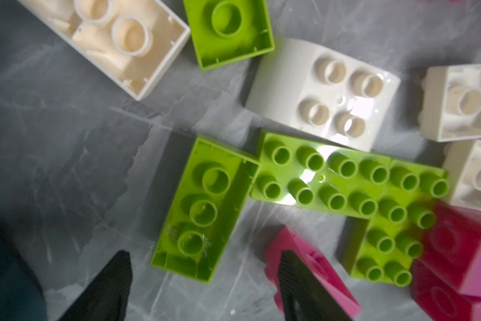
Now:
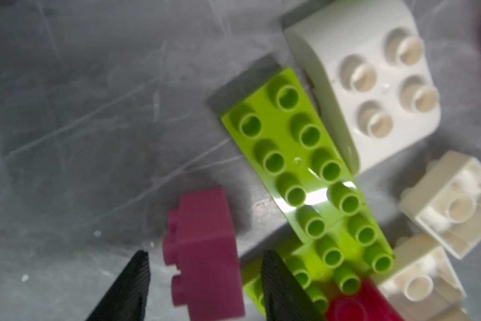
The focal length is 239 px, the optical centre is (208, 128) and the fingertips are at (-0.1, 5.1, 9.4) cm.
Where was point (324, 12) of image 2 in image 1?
[259, 84]
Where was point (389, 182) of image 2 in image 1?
[401, 120]
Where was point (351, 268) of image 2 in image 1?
[420, 205]
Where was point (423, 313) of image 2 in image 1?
out of view
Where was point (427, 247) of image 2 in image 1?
[467, 147]
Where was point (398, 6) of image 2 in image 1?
[306, 46]
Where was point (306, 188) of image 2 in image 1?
[341, 192]
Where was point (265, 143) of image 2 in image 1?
[290, 187]
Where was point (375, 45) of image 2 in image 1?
[310, 82]
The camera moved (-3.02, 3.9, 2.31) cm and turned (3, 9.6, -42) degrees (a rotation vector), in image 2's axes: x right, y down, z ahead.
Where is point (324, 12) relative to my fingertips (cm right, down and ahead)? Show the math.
Same point in image 1: (259, 84)
Lens distortion: small
Corrected for the turn = (259, 84) rotated by (-3, -9.6, 42) degrees = (233, 127)
Disparity in y = 127 − 12 = 115 px
Pixels from centre = 127 − 128 = -1 px
Depth = (focal length × move down − pixels from centre × move ahead) ÷ disparity = (239 × 3.9 − (-1) × 2.31) ÷ 115 = (932.1 − (-2.31)) ÷ 115 = 934.41 ÷ 115 = 8.1 cm
Right of the camera ≈ 4.0 cm
Down from the camera ≈ -3.7 cm
Offset = (right, down, depth) − fingertips = (4.0, -3.7, 8.1) − (-0.1, 5.1, 9.4) = (4.1, -8.8, -1.3) cm
Is that point where the fingertips would close? no
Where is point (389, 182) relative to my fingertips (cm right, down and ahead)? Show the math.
Same point in image 1: (401, 120)
Lens distortion: small
Corrected for the turn = (401, 120) rotated by (-3, -9.6, 42) degrees = (304, 238)
Disparity in x = 304 − 389 = -85 px
Pixels from centre = 304 − 208 = 96 px
Depth = (focal length × move right − pixels from centre × move ahead) ÷ disparity = (239 × (-3.02) − 96 × 2.31) ÷ (-85) = (-721.78 − 221.76) ÷ (-85) = -943.54 ÷ (-85) = 11.1 cm
Right of the camera ≈ 8.5 cm
Down from the camera ≈ 2.3 cm
Offset = (right, down, depth) − fingertips = (8.5, 2.3, 11.1) − (-0.1, 5.1, 9.4) = (8.6, -2.8, 1.7) cm
Is that point where the fingertips would close? no
